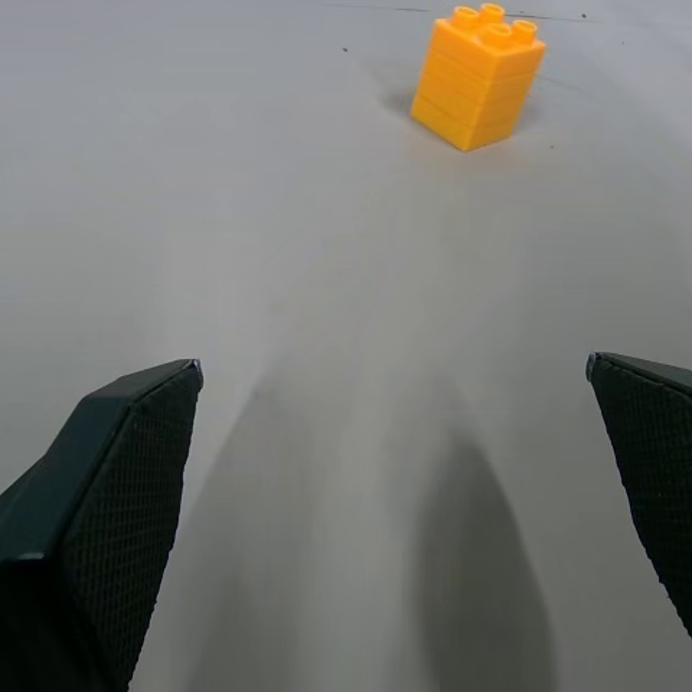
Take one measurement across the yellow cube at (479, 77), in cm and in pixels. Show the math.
Actual size ~ 4.2 cm
Edge pixels: (426, 56), (526, 96)
Size in pixels = sqrt((526 - 426)**2 + (96 - 56)**2) = 108 px
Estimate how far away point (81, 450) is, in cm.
6.5
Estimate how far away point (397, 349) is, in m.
0.14
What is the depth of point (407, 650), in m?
0.10
